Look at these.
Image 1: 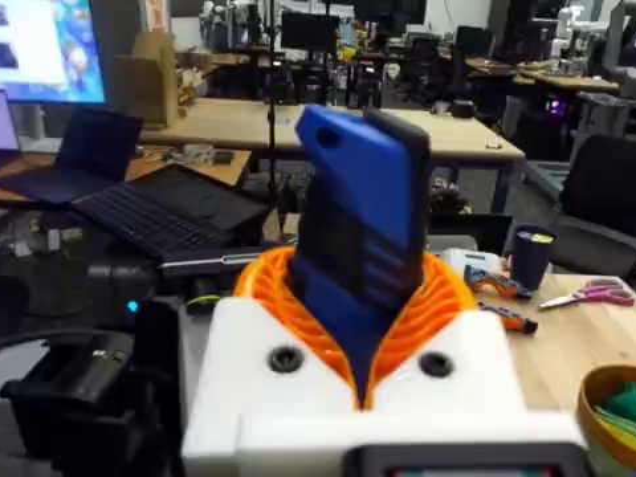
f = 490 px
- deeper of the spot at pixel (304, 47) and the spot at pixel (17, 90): spot at pixel (304, 47)
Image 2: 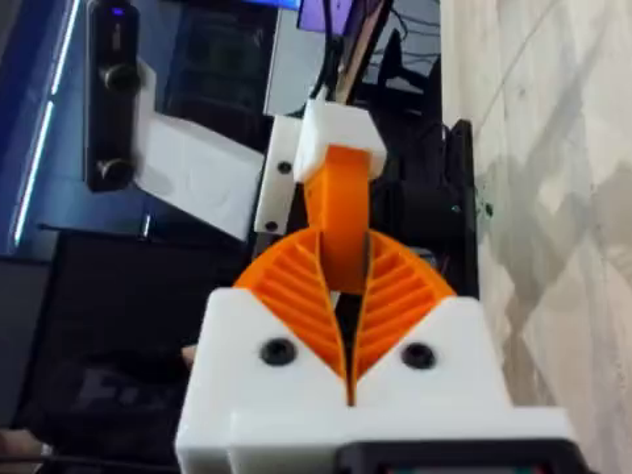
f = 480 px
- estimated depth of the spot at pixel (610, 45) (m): 0.29
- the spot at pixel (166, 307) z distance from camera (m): 1.71
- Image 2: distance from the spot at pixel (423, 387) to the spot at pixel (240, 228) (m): 0.22
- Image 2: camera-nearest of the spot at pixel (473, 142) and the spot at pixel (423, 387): spot at pixel (423, 387)
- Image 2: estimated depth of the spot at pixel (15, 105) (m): 2.35
